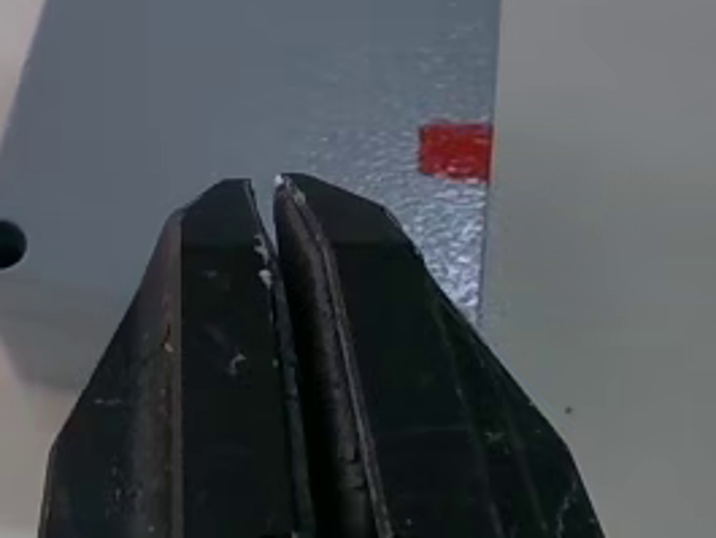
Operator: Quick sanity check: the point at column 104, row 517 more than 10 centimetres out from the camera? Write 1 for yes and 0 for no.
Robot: 0
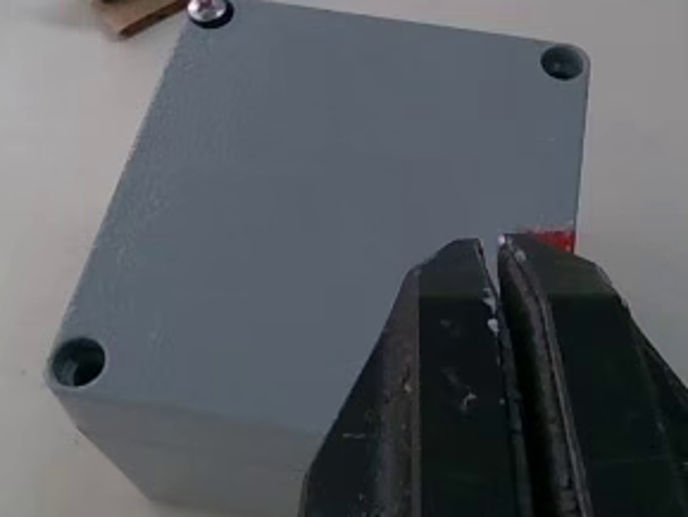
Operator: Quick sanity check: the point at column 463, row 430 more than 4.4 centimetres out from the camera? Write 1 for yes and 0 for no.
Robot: 1
